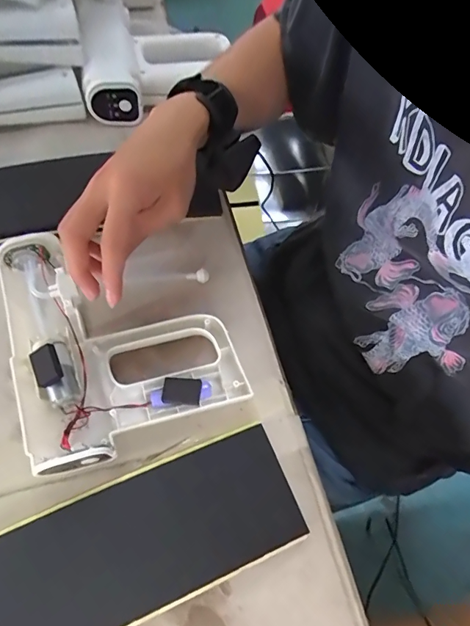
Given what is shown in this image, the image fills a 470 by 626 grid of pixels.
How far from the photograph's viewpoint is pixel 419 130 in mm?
322

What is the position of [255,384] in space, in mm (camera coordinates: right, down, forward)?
(18, 64, 382)

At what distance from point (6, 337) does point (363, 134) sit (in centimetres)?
39.0

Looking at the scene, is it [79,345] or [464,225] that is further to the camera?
[79,345]

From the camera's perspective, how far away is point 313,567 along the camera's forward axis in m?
0.319

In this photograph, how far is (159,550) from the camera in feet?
1.033

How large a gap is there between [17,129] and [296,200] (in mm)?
1033

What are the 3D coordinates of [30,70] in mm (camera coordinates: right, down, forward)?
(-220, -261, 456)

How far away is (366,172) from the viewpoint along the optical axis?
1.450 feet

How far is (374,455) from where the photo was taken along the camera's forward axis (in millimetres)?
489

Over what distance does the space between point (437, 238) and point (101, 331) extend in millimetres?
300

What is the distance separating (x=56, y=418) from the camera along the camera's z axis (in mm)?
357

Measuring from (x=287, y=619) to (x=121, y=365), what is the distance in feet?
0.777

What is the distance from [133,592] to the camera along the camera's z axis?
0.976ft

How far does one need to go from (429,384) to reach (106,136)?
44.1cm

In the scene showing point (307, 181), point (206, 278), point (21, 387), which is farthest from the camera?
point (307, 181)

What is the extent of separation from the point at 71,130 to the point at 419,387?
18.40 inches

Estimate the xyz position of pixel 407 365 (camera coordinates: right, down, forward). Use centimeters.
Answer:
(17.3, 5.4, 42.9)

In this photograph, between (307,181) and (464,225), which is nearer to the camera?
(464,225)

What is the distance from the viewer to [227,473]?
345 mm

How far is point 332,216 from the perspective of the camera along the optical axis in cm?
51.2

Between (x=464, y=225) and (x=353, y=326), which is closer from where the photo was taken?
(x=464, y=225)

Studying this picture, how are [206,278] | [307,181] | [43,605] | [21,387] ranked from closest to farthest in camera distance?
[43,605] < [21,387] < [206,278] < [307,181]
